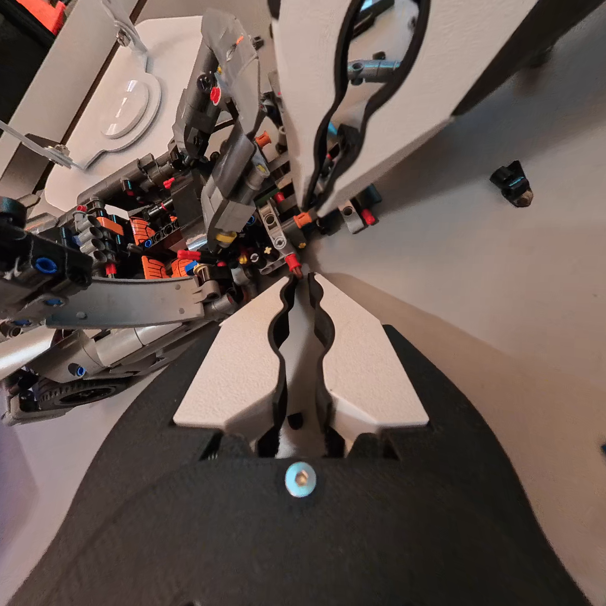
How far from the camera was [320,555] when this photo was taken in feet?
0.132

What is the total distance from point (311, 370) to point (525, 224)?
12.9cm

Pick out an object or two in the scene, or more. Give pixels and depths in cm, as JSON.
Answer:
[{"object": "red pin", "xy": [291, 261], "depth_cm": 13.9}, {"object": "round disc", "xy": [127, 108], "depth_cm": 24.0}, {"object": "light grey beam", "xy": [275, 229], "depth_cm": 13.6}, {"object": "partly built grey lego car", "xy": [124, 305], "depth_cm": 11.2}]

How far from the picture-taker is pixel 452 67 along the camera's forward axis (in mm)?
72

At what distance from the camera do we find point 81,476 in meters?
0.182

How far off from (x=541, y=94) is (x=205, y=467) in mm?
217

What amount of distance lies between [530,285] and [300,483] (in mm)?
132

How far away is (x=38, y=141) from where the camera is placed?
12.41 inches

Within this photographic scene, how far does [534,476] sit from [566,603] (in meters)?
0.088

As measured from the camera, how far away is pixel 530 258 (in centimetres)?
11.9

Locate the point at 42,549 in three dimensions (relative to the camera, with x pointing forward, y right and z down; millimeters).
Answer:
(179, -184, 174)

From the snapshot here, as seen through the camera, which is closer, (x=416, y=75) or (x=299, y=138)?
(x=416, y=75)

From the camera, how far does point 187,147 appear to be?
0.132m

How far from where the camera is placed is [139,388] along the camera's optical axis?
0.180 m

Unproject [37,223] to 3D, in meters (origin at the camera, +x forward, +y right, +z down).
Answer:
(0.142, -0.148, -0.044)

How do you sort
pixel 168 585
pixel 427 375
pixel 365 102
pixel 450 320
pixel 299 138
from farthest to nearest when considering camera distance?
pixel 365 102, pixel 450 320, pixel 299 138, pixel 427 375, pixel 168 585

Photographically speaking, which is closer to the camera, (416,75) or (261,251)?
(416,75)

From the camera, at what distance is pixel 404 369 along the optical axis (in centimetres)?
7.7
